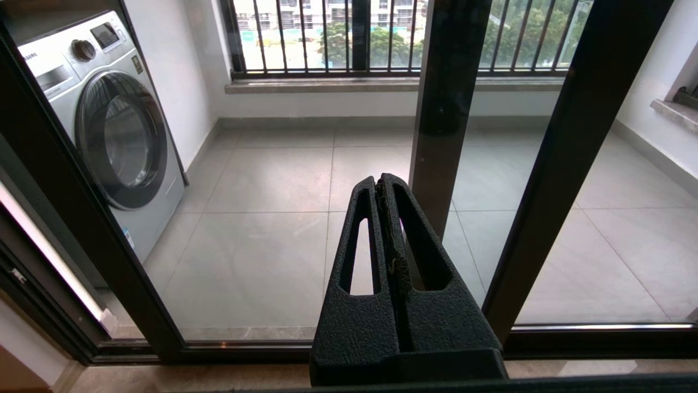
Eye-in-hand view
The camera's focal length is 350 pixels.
sensor-to-point (102,336) distance: 107cm.
pixel of the floor track: (245,350)
straight-line distance point (113,345) to point (286,352): 54cm.
